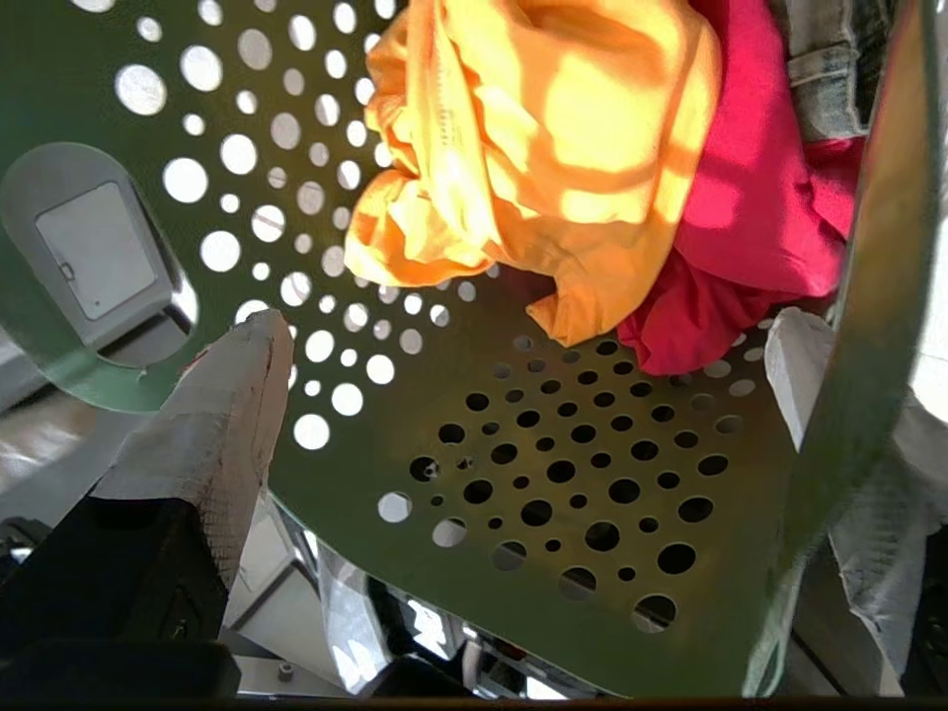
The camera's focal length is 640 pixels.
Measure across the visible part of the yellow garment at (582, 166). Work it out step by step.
Physical size ≈ 16.4 cm
Endpoints: (386, 143), (690, 180)
Size in pixels = √((690 - 386)² + (180 - 143)²) = 306 px
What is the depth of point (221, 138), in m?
0.303
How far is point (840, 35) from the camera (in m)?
0.237
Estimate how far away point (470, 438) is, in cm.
39.8
